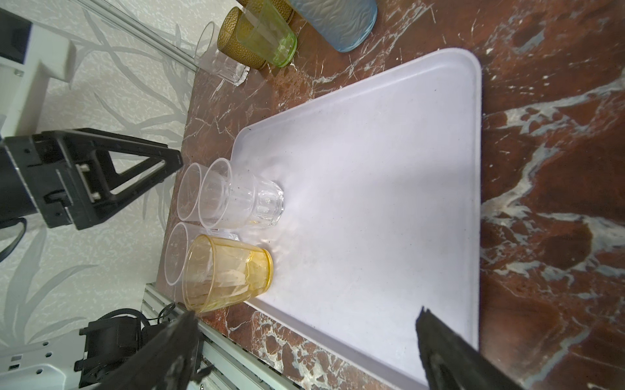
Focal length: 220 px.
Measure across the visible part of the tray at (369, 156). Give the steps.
True size ≈ 27.3 cm
Opposite edges: (354, 363), (356, 82)
Size in pixels = sqrt((356 - 354)^2 + (363 - 82)^2) = 281 px
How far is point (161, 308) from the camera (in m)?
0.560
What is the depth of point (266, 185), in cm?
29.8
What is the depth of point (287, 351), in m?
0.266
